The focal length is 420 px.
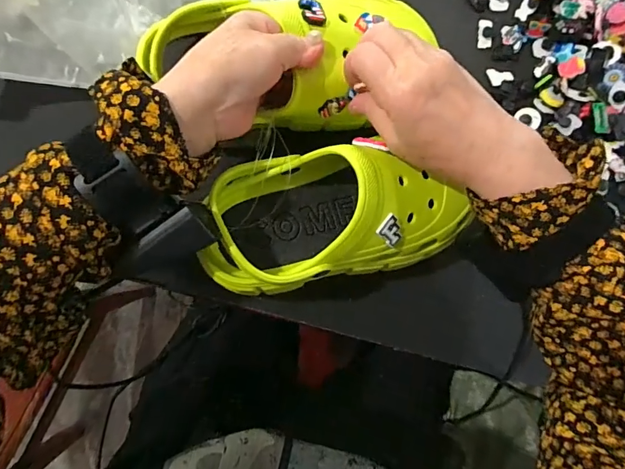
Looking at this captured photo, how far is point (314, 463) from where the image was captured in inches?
14.19

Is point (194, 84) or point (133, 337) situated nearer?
point (194, 84)

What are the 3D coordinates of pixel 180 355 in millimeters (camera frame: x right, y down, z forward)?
(-176, 162, 563)

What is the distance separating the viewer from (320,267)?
31.8 centimetres

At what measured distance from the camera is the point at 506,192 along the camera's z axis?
0.275m

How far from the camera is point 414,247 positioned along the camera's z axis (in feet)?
1.127

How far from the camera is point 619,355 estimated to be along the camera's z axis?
0.269 metres

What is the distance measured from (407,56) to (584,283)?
0.606ft

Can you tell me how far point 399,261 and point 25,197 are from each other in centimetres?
26.6

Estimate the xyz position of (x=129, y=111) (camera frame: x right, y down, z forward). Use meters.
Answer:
(-0.106, -0.071, 0.242)

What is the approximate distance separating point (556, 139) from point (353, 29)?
0.168m

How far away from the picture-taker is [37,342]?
27.0 centimetres

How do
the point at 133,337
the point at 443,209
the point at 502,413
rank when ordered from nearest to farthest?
the point at 443,209 → the point at 502,413 → the point at 133,337

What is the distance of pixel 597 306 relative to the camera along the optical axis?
261mm

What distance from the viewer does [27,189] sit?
0.242m

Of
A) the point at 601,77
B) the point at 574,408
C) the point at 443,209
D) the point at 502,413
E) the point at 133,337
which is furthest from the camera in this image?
the point at 133,337

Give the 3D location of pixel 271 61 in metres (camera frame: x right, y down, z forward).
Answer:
(-0.026, -0.110, 0.267)

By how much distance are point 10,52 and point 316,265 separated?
329mm

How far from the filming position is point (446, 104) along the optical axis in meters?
0.267

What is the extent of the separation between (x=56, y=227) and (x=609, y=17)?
0.536 m

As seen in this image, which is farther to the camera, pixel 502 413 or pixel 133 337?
pixel 133 337

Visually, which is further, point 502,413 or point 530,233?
point 502,413

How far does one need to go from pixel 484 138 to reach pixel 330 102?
0.116 m
